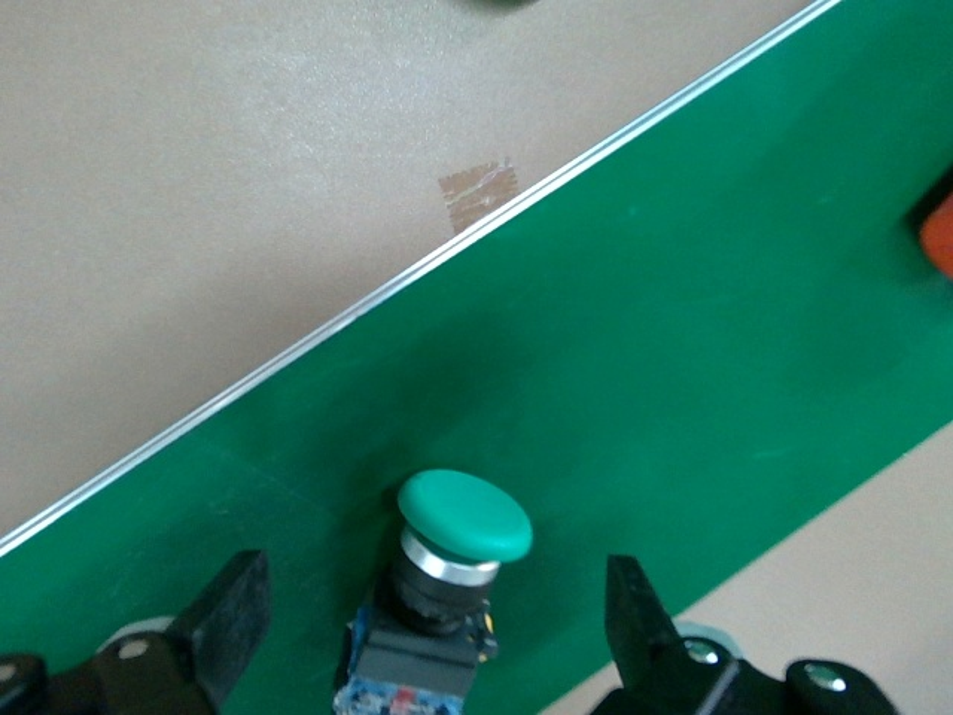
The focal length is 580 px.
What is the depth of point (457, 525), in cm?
15.0
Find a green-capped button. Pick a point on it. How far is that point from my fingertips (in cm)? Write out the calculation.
Where the fingertips would meet: pixel (442, 569), depth ≈ 16.4 cm
Green-capped button: pixel (468, 517), depth ≈ 15.3 cm
Forward = object depth - fingertip depth = 15.3 - 16.4 = -1.1 cm
Right of the fingertips ≈ 0.8 cm
Down from the fingertips ≈ -1.8 cm
Total distance = √(forward² + right² + down²) = √((-1.1)² + 0.8² + (-1.8)²) = 2.3 cm
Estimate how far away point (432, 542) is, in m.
0.152
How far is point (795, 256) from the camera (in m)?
0.178
